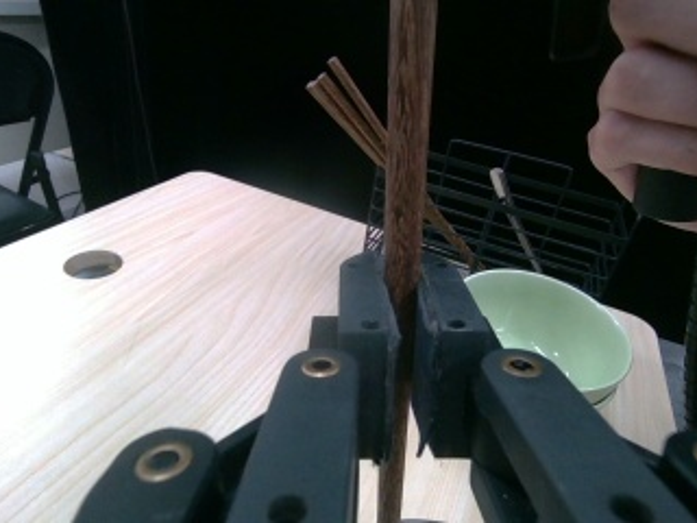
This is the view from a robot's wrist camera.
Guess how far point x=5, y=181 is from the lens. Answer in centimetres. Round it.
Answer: I'd say 144 centimetres.
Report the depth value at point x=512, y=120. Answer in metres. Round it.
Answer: Looks like 1.03 metres.
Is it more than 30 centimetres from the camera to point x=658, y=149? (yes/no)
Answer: No.
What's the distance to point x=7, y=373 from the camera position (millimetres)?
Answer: Estimated at 323 millimetres.
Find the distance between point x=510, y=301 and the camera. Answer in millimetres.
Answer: That's 370 millimetres.
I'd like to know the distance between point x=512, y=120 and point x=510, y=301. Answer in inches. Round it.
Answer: That's roughly 30 inches.
